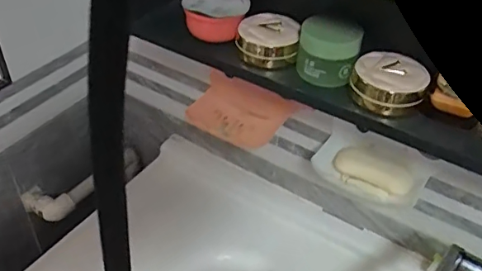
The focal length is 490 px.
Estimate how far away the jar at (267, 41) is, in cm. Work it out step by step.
Endpoints: (235, 41), (299, 41)
Actual span ≈ 7.3 cm
Apparent span = 299 - 235 = 64 px
Depth = focal length * actual span / apparent span = 490 * 7.3 / 64 = 55.9 cm
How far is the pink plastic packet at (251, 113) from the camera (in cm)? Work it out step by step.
Endpoints: (211, 70), (302, 108)
Actual span ≈ 13.9 cm
Apparent span = sqrt((302 - 211)^2 + (108 - 70)^2) = 99 px
Depth = focal length * actual span / apparent span = 490 * 13.9 / 99 = 68.8 cm
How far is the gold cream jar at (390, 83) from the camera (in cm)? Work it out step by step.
Endpoints: (348, 82), (430, 82)
Actual span ≈ 8.3 cm
Apparent span = 430 - 348 = 82 px
Depth = focal length * actual span / apparent span = 490 * 8.3 / 82 = 49.6 cm
